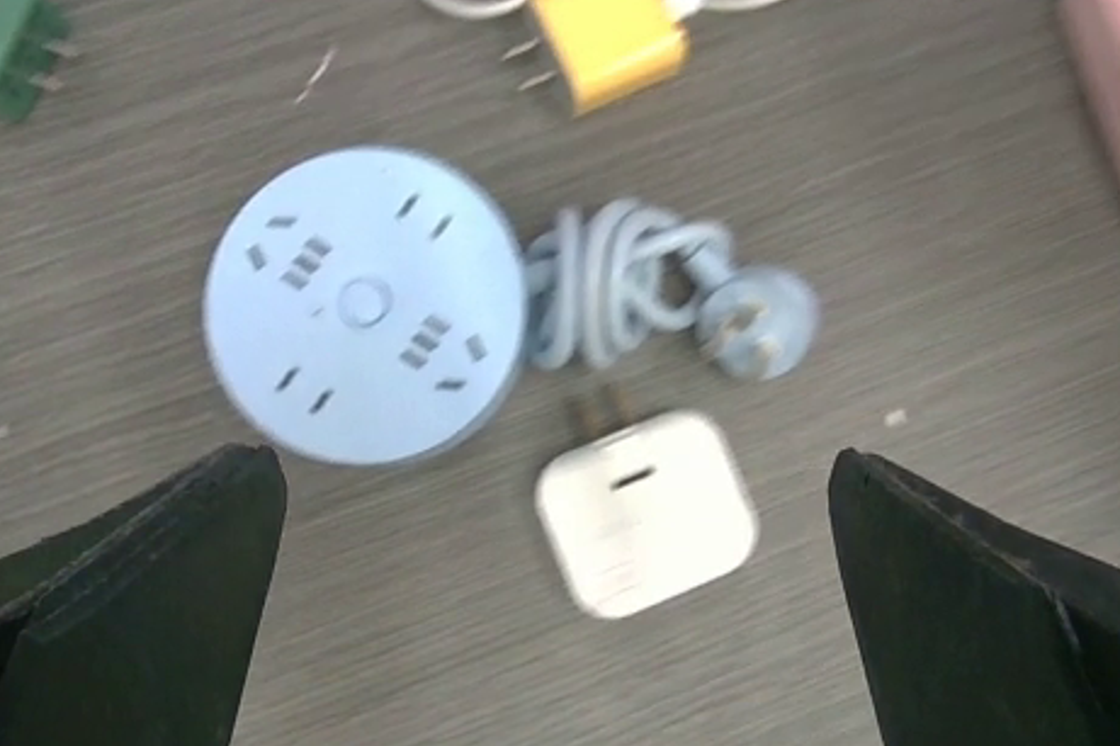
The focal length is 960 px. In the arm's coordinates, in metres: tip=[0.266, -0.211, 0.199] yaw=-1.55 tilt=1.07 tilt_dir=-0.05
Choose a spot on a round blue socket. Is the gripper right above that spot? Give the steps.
Round blue socket: pixel (365, 280)
Where the gripper would land: (492, 511)
Error right in the image ≈ -0.042 m
Error up in the image ≈ 0.070 m
Image right, in the arm's axes = (cos(yaw), sin(yaw)) = (cos(-1.55), sin(-1.55)) = (0.021, -1.000)
Image up, in the arm's axes = (-sin(yaw), cos(yaw)) = (1.000, 0.021)
Move = error right × image right + error up × image up = -0.042 × (0.021, -1.000) + 0.070 × (1.000, 0.021) = (0.069, 0.043) m
Target = tip + move = (0.266, -0.211) + (0.069, 0.043) = (0.335, -0.168) m
Length of the move = √(0.069² + 0.043²) = 0.081 m
Lined up (within 0.02 m)? 0.081 ≥ 0.02, so no
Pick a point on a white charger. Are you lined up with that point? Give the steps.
White charger: pixel (647, 511)
Where the gripper would land: (492, 511)
Error right in the image ≈ 0.050 m
Error up in the image ≈ -0.001 m
Image right, in the arm's axes = (cos(yaw), sin(yaw)) = (cos(-1.55), sin(-1.55)) = (0.021, -1.000)
Image up, in the arm's axes = (-sin(yaw), cos(yaw)) = (1.000, 0.021)
Move = error right × image right + error up × image up = 0.050 × (0.021, -1.000) + (-0.001) × (1.000, 0.021) = (0.000, -0.050) m
Target = tip + move = (0.266, -0.211) + (0.000, -0.050) = (0.266, -0.261) m
Length of the move = √(0.000² + (-0.050)²) = 0.050 m
Lined up (within 0.02 m)? 0.050 ≥ 0.02, so no
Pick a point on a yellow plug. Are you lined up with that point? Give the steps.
Yellow plug: pixel (608, 25)
Where the gripper would land: (492, 511)
Error right in the image ≈ 0.035 m
Error up in the image ≈ 0.160 m
Image right, in the arm's axes = (cos(yaw), sin(yaw)) = (cos(-1.55), sin(-1.55)) = (0.021, -1.000)
Image up, in the arm's axes = (-sin(yaw), cos(yaw)) = (1.000, 0.021)
Move = error right × image right + error up × image up = 0.035 × (0.021, -1.000) + 0.160 × (1.000, 0.021) = (0.161, -0.032) m
Target = tip + move = (0.266, -0.211) + (0.161, -0.032) = (0.427, -0.243) m
Length of the move = √(0.161² + (-0.032)²) = 0.164 m
Lined up (within 0.02 m)? 0.164 ≥ 0.02, so no
